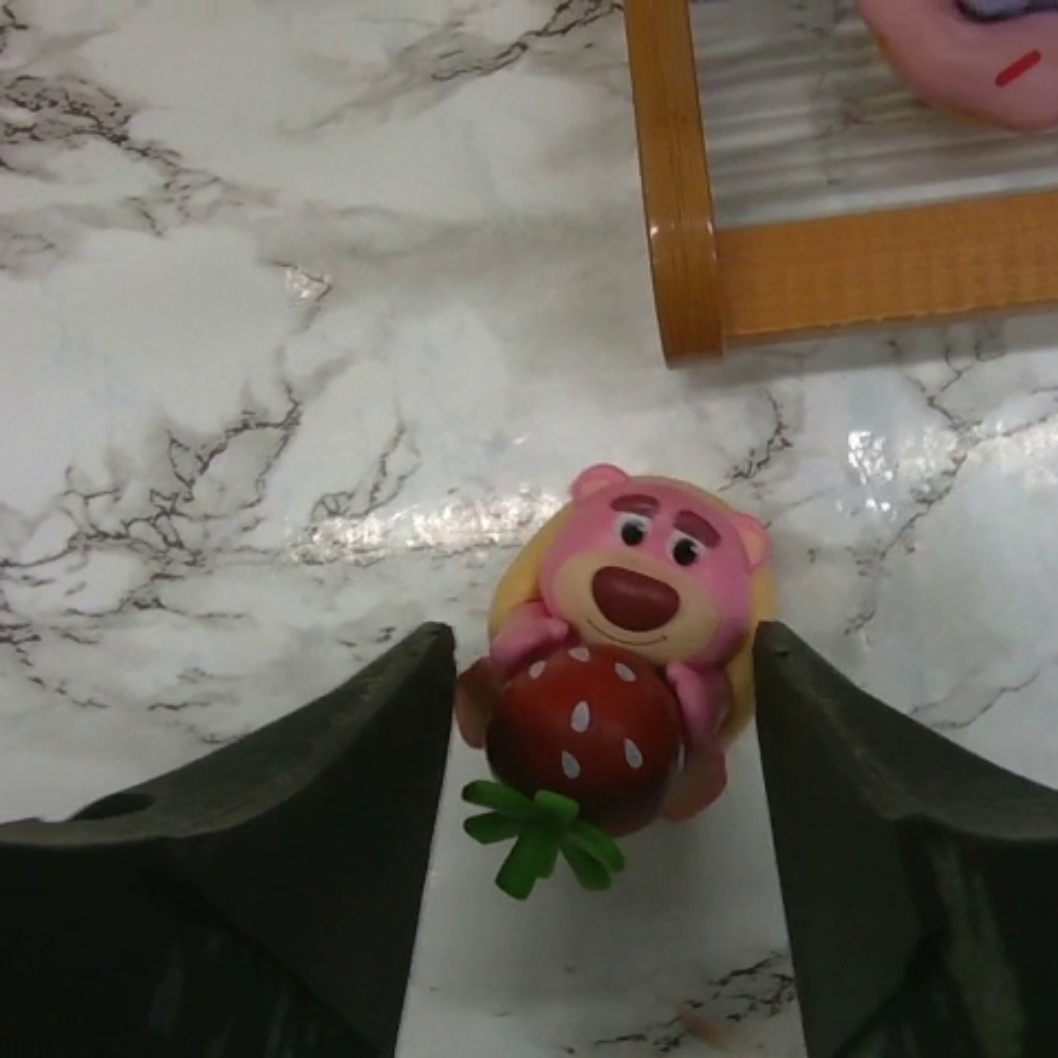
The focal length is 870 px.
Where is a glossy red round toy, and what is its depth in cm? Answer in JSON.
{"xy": [585, 726], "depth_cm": 12.9}
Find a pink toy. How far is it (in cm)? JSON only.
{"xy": [1037, 71], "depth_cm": 13.7}
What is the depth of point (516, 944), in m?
0.174
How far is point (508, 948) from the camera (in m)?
0.174
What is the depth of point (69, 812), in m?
0.184
